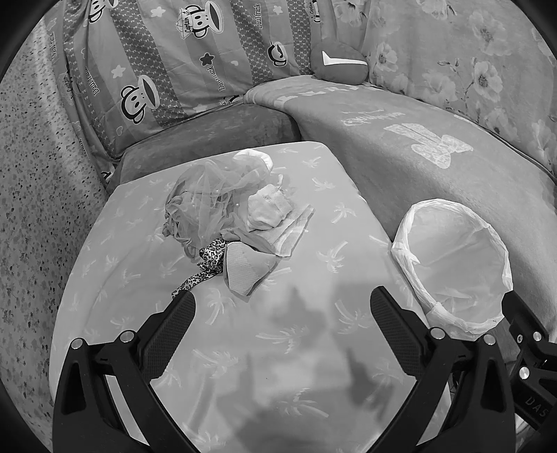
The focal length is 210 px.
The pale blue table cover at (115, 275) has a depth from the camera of 29.5 cm.
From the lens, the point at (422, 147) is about 40.9 cm away.
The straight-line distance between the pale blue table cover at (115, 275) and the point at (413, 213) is 53.1 cm.
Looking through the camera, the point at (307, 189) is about 40.0 cm away.
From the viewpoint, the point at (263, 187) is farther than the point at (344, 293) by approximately 5.8 cm.
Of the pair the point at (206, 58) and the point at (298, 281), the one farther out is the point at (206, 58).
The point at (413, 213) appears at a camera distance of 30.6 cm.
